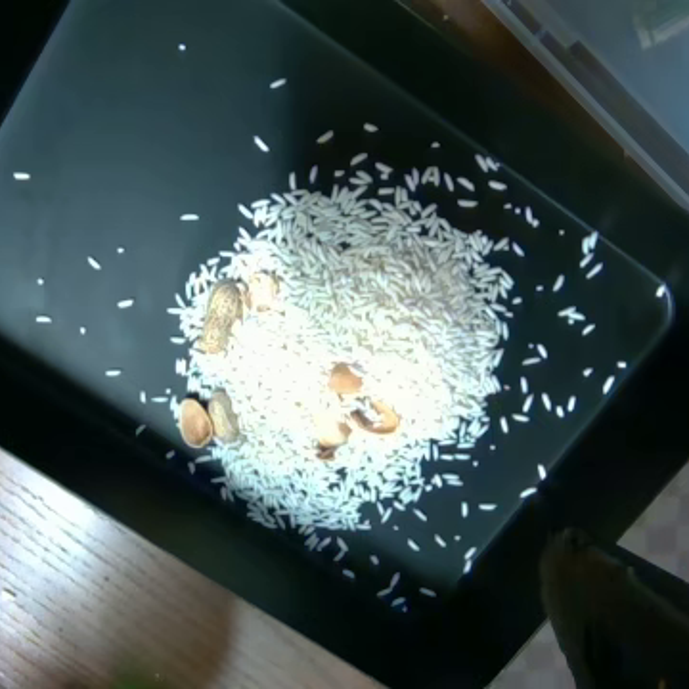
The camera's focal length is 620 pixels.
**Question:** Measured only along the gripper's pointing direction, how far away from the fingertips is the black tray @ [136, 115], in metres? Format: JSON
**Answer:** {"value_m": 0.167}

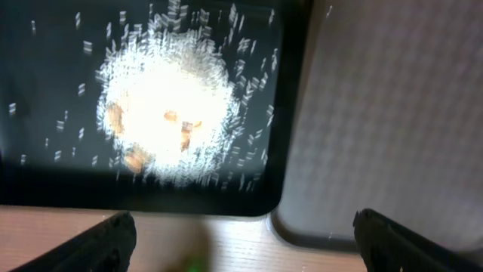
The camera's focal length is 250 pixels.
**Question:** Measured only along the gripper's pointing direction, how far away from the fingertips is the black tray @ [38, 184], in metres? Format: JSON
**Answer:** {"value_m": 0.115}

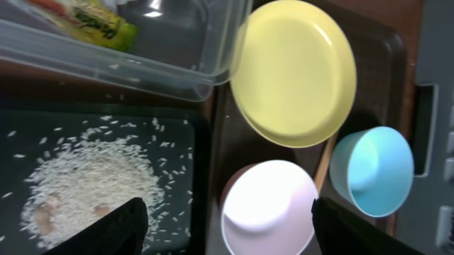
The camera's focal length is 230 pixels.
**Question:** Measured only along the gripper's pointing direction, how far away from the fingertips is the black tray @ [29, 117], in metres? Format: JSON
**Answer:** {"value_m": 0.127}

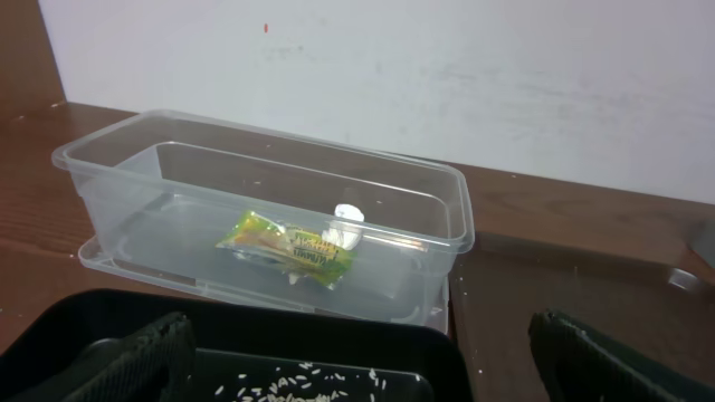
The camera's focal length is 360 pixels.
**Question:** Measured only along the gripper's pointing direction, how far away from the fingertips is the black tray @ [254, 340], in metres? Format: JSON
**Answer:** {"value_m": 0.119}

